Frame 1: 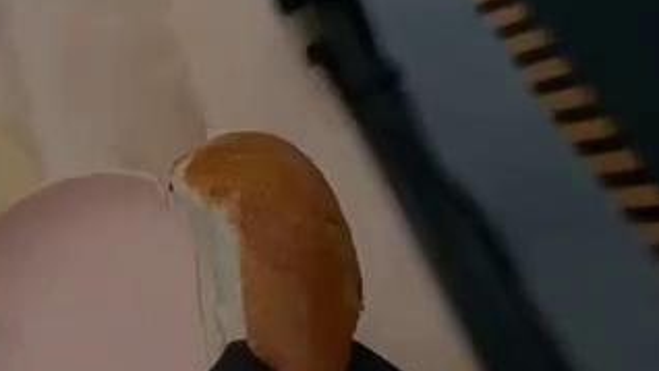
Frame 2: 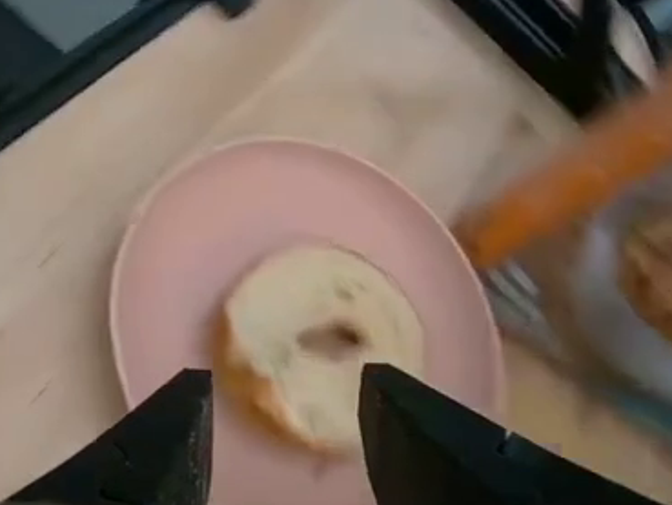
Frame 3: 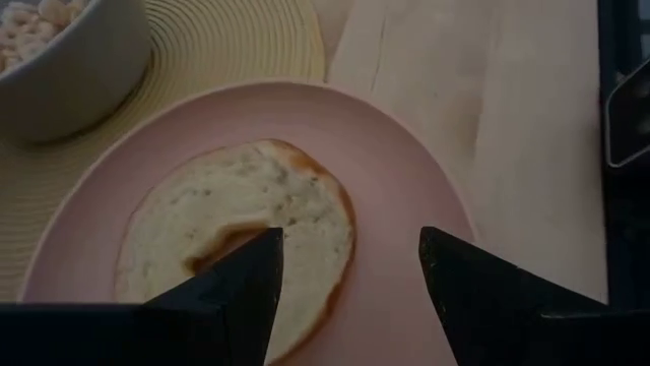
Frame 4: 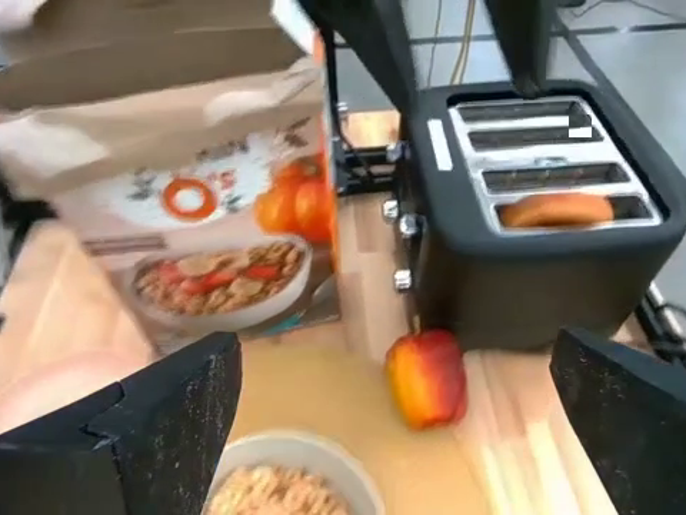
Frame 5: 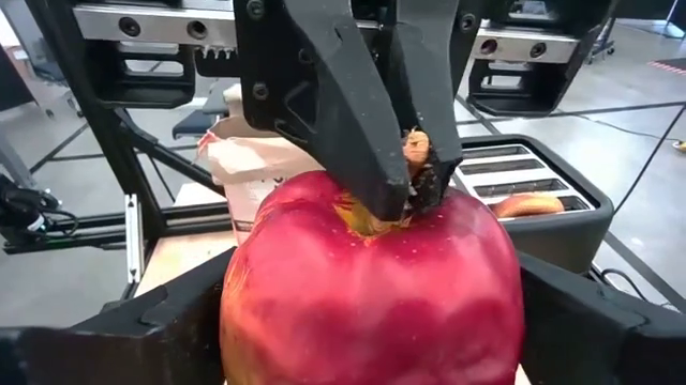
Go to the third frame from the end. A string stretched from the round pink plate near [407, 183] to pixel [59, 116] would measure 8 in.
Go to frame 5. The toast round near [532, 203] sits 18 in from the camera.
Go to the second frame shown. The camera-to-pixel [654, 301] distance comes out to 11 in.
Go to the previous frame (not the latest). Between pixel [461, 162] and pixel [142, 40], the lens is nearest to pixel [142, 40].
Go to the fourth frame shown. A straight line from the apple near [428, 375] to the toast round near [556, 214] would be 7 in long.
